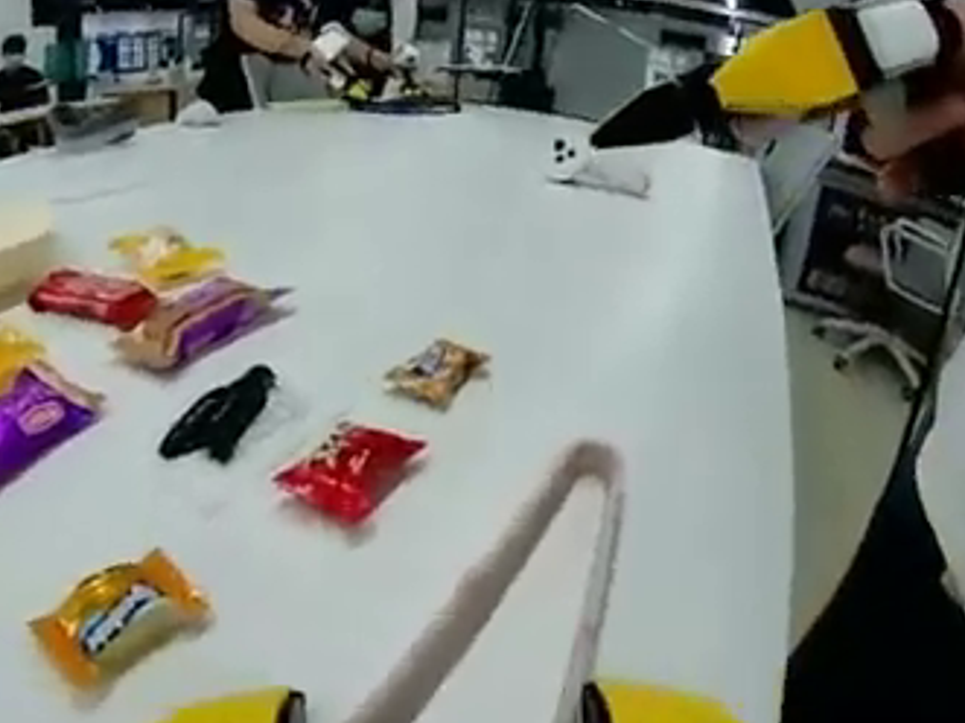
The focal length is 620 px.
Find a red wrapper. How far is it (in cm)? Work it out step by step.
Position in the image: (357, 467)
Edge pixels: (323, 441), (386, 493)
Size in the image = sqrt((386 - 323)**2 + (493 - 441)**2) = 82 px
Actual size ~ 2.5 cm
Distance = focal length * actual size / size in the image = 620 * 2.5 / 82 = 18.9 cm
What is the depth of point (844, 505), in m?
1.368
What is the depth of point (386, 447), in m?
0.194
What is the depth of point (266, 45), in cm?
135.4
